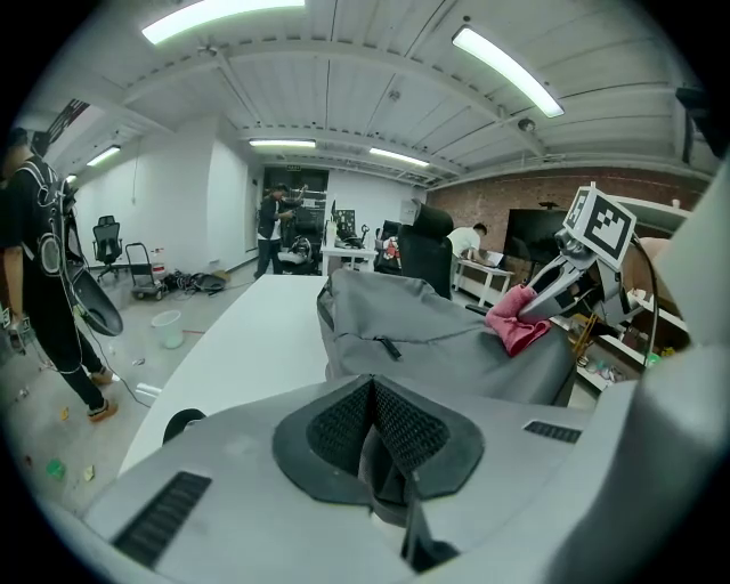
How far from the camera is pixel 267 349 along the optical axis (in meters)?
0.277

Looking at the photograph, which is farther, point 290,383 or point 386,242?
point 386,242

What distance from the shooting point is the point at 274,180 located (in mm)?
4037

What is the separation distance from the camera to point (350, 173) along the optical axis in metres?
4.344

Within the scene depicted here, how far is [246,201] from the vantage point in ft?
10.683

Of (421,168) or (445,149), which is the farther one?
(421,168)

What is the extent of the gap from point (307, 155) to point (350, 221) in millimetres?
3445

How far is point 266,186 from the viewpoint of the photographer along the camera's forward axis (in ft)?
13.226

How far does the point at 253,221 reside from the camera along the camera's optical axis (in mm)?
3849

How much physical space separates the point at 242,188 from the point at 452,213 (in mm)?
4954

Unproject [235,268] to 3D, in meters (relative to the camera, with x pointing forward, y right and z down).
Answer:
(3.135, -2.860, -0.473)

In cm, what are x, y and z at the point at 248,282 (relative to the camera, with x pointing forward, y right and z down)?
(264.7, -211.5, -14.7)

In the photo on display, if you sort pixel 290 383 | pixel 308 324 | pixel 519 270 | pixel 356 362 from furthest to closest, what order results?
pixel 519 270 > pixel 308 324 > pixel 290 383 > pixel 356 362

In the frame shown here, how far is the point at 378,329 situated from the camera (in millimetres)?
232

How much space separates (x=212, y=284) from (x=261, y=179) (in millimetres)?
3511

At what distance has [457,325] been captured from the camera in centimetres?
28.7

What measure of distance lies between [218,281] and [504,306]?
321.0 centimetres
